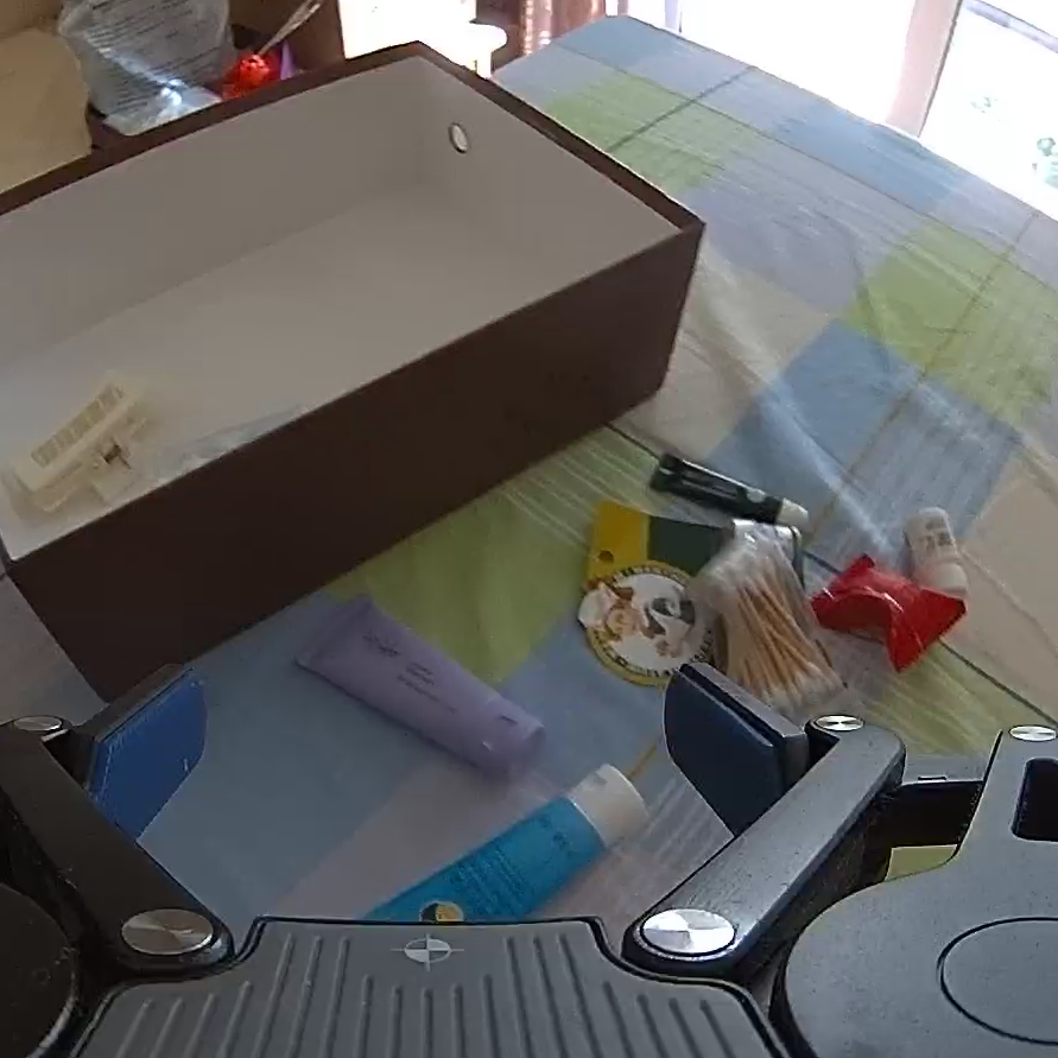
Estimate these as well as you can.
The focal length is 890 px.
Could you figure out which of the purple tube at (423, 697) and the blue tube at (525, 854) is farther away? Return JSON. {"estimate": "purple tube"}
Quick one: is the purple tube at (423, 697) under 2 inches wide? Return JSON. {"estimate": true}
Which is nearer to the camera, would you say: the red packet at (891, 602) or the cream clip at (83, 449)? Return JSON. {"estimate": "red packet"}
